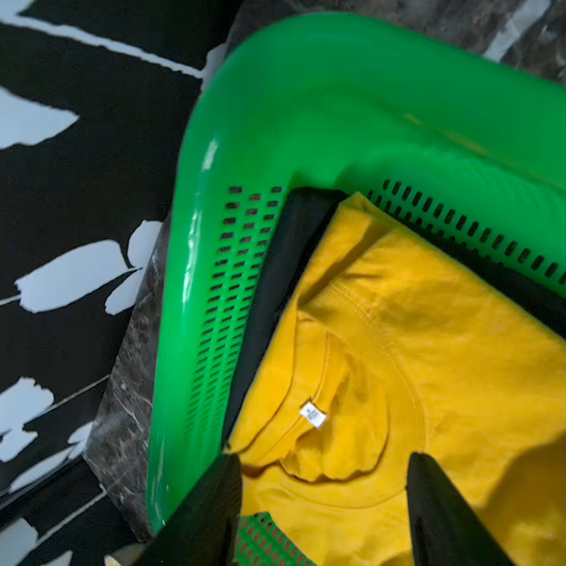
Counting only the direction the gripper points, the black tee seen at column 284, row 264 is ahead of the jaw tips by 0.102 m.
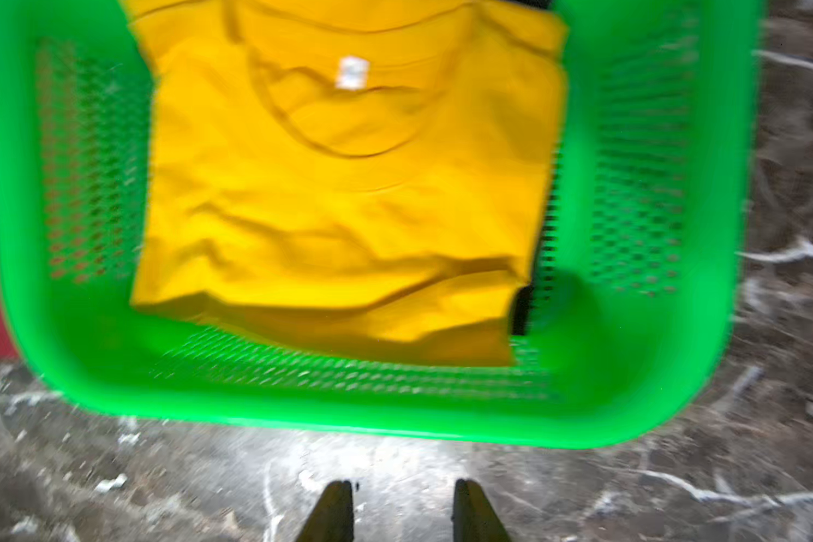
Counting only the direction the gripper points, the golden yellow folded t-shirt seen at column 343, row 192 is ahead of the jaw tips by 0.155 m.
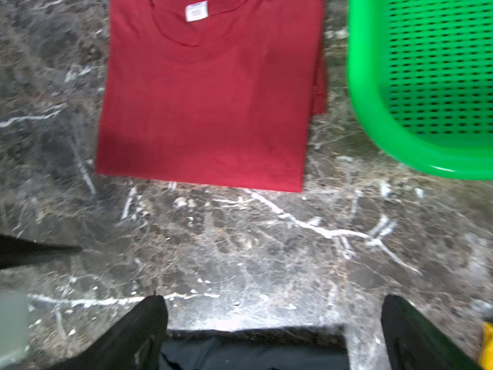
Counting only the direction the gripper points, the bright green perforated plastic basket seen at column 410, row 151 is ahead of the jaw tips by 0.071 m.
